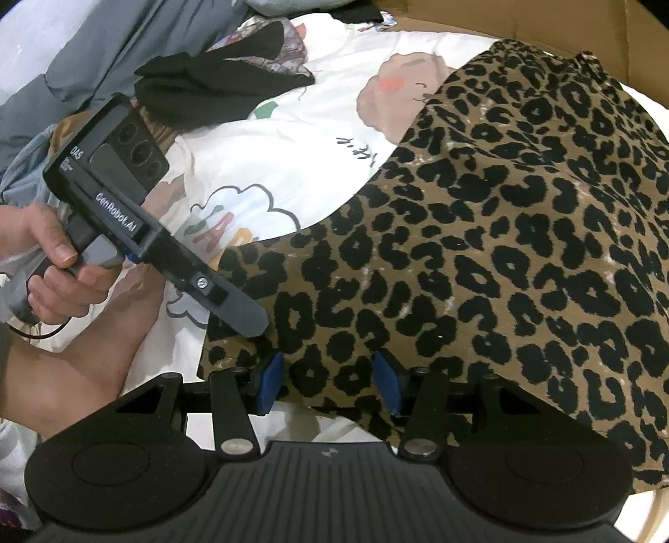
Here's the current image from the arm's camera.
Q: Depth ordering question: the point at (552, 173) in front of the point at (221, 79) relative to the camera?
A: Yes.
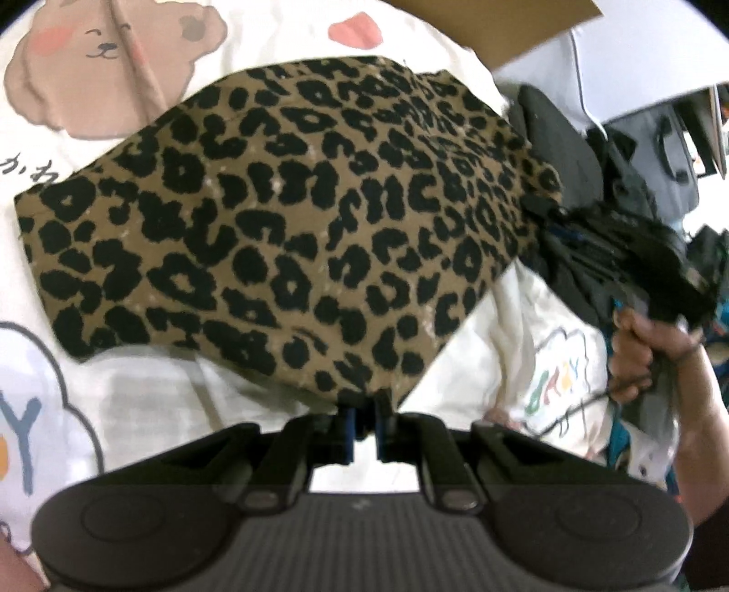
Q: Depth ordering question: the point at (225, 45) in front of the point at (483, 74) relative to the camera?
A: Yes.
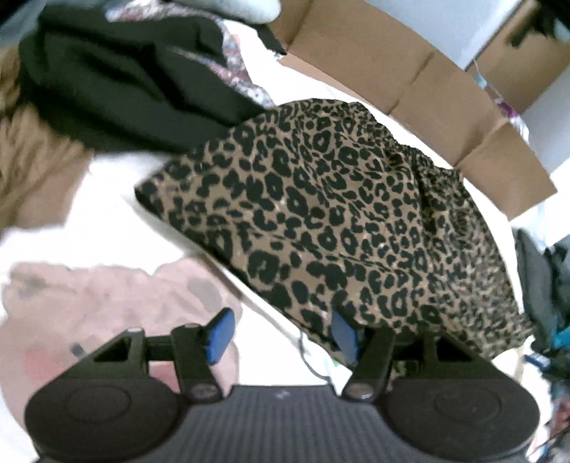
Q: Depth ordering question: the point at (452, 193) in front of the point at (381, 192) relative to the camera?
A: No.
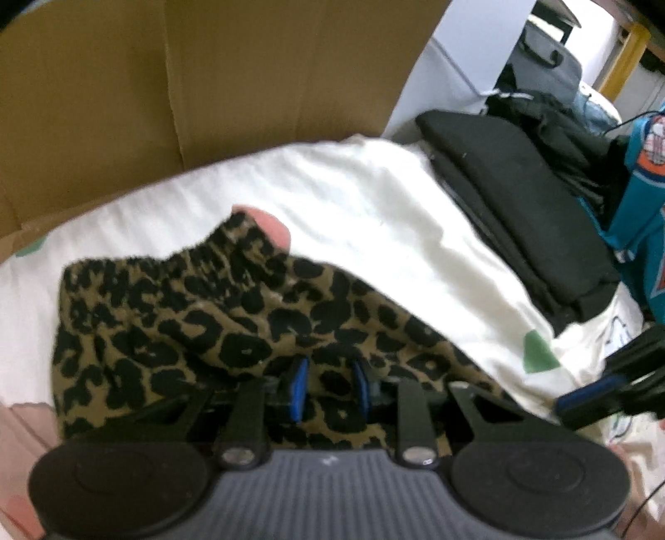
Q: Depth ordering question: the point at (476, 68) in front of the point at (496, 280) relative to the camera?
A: No.
